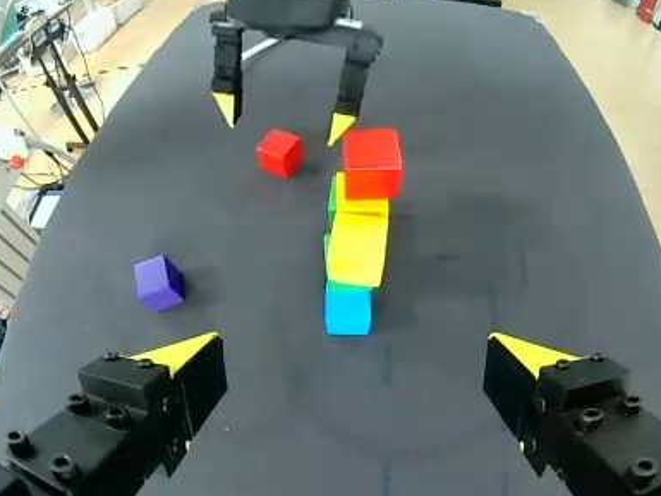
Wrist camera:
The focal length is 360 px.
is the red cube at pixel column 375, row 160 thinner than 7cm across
yes

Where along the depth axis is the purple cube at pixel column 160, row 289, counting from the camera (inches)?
9.1in

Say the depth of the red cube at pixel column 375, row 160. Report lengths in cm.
19.1cm

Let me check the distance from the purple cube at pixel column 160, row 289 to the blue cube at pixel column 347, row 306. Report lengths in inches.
5.5in

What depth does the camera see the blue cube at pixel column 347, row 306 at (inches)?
9.2in

